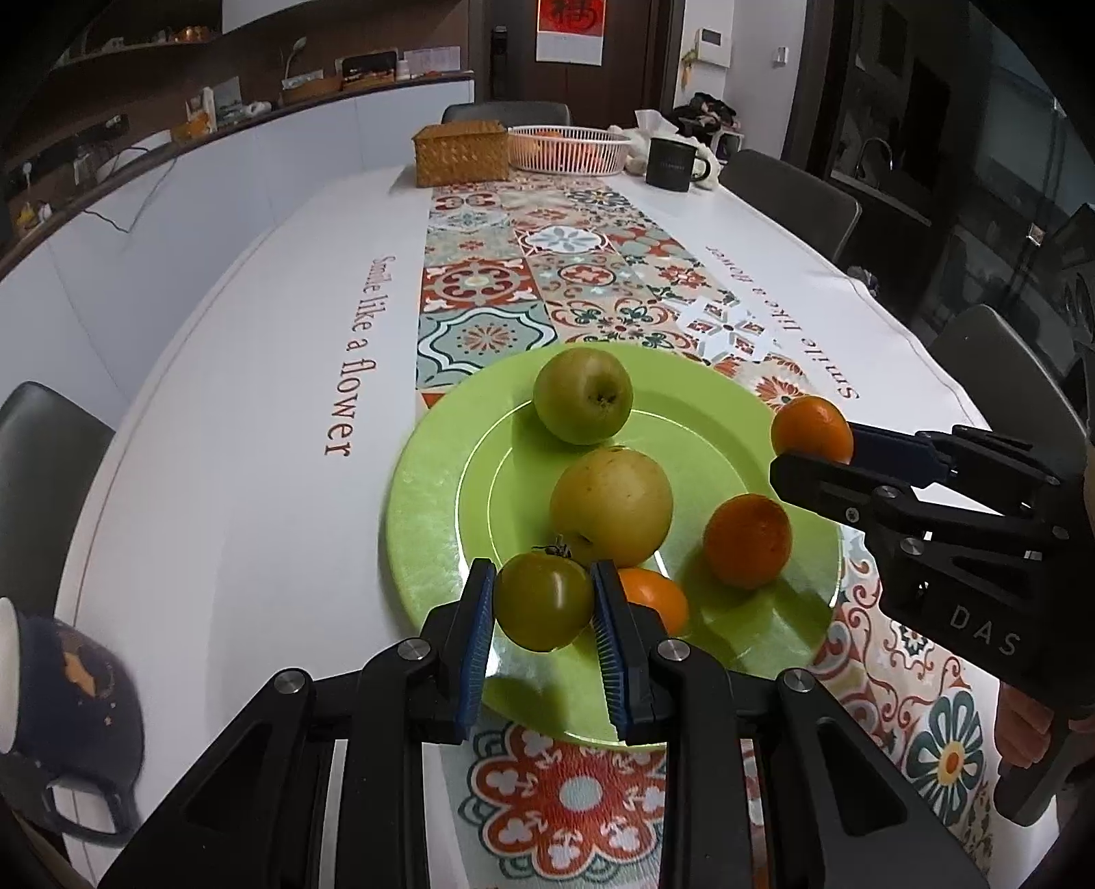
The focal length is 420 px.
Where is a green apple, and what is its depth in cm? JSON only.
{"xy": [581, 394], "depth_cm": 19.0}
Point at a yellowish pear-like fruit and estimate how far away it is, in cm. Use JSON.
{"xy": [610, 505], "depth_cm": 14.8}
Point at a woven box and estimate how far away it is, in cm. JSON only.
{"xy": [462, 155], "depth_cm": 53.9}
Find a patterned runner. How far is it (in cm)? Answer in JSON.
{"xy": [547, 273], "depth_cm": 35.3}
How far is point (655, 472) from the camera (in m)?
0.159
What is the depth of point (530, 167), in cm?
63.5
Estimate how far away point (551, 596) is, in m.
0.102
